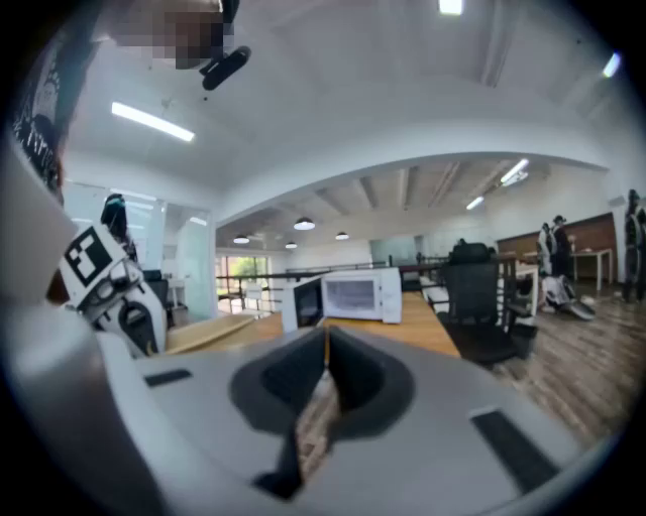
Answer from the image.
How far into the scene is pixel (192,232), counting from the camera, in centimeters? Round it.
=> 270 centimeters
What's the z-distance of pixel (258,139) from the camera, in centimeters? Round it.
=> 230 centimeters
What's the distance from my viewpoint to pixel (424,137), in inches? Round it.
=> 51 inches
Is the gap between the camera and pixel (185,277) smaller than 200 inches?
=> Yes
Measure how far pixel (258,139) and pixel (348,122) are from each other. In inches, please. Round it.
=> 67 inches
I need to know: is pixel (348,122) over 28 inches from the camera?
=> Yes
